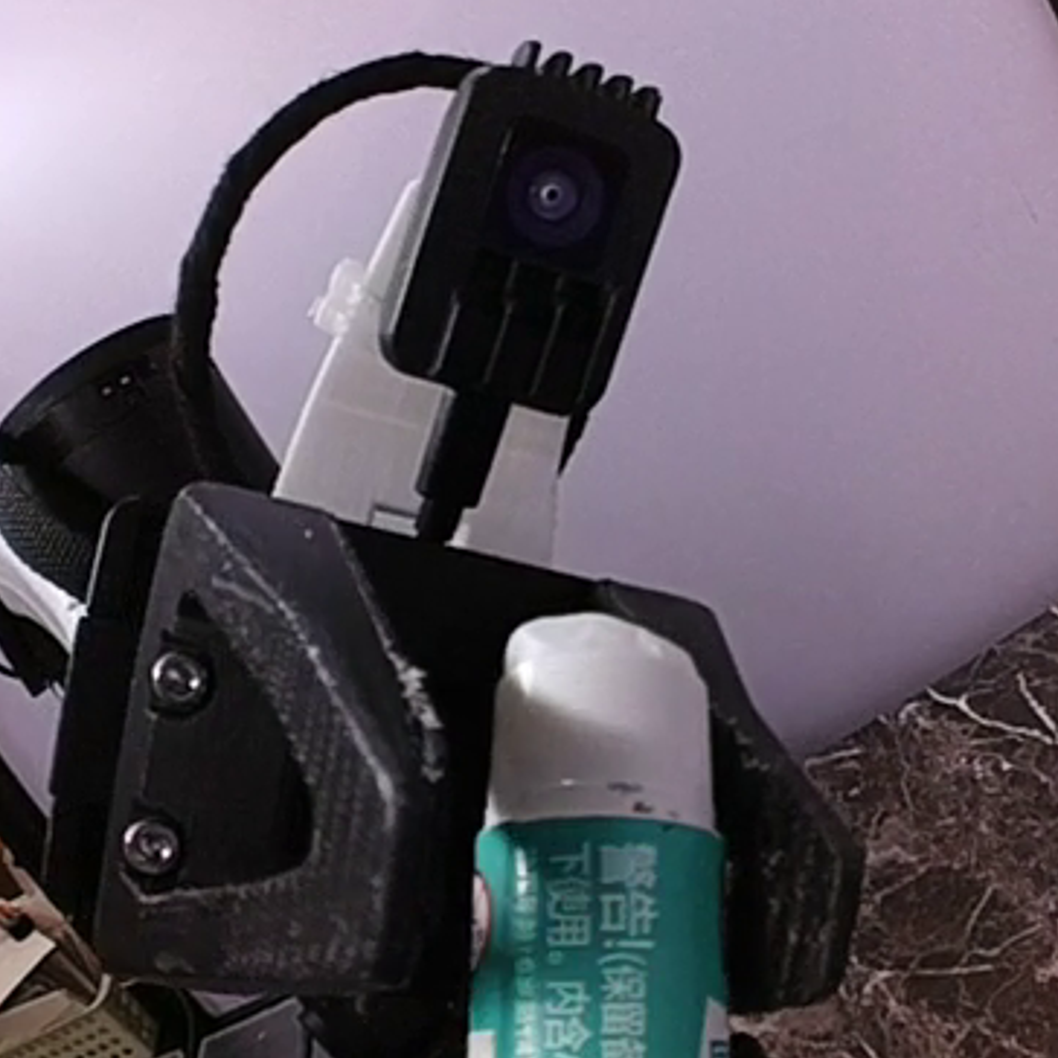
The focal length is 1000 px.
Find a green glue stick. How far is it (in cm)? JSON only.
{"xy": [600, 992], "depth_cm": 7.3}
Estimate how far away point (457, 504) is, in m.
0.16
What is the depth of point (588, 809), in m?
0.08
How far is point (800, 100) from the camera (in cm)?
62.9
